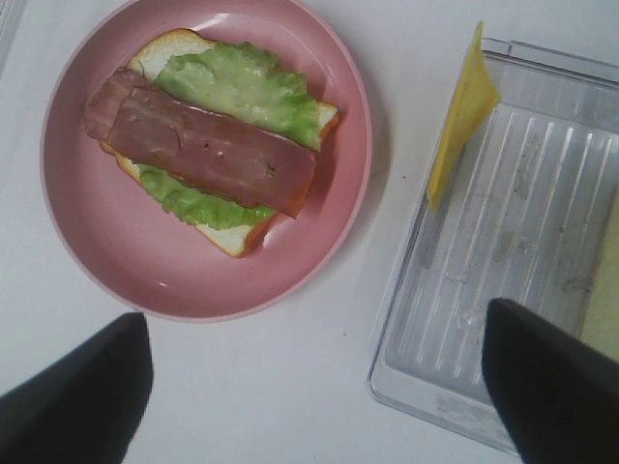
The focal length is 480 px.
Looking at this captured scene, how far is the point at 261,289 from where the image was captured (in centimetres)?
29.1

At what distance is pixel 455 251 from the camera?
290mm

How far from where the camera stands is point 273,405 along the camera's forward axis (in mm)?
296

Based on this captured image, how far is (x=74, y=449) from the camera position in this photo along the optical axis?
3.37 inches

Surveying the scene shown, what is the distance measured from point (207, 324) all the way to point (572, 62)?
27.3cm

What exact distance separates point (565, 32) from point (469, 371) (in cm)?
21.0

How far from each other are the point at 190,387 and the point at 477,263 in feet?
0.629

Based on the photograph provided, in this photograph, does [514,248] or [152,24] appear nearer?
[514,248]

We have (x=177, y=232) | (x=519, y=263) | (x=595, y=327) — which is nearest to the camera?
(x=595, y=327)

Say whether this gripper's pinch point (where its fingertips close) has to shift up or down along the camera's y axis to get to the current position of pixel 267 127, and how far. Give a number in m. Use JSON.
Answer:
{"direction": "up", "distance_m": 0.084}

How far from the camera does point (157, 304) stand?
295 millimetres

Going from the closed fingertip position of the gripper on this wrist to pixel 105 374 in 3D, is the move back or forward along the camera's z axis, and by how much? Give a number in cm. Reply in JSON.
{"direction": "back", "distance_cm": 2.3}

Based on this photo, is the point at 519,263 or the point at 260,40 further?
the point at 260,40

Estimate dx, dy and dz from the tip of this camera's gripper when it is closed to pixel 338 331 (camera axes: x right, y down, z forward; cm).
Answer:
(1.8, 3.9, 17.4)

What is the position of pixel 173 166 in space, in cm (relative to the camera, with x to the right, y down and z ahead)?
(-8.0, -2.9, 28.6)

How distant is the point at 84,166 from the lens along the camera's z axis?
12.54 inches

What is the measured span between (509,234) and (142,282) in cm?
22.5

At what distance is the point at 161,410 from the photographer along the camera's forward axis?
0.305 metres

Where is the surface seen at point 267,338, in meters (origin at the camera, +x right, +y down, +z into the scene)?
(-0.026, 0.077, 0.300)

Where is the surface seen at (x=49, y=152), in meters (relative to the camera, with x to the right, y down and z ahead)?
(-0.161, -0.039, 0.302)

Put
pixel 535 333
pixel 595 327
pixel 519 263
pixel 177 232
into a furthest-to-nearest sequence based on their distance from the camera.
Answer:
pixel 177 232 → pixel 519 263 → pixel 595 327 → pixel 535 333

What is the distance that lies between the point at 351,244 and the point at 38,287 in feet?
0.700

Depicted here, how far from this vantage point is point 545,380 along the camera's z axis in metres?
0.093

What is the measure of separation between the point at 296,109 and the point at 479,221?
0.128 metres

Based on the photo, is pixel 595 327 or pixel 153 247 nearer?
pixel 595 327

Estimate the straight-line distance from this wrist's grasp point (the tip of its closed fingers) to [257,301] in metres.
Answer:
0.167

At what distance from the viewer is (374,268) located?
0.296 m
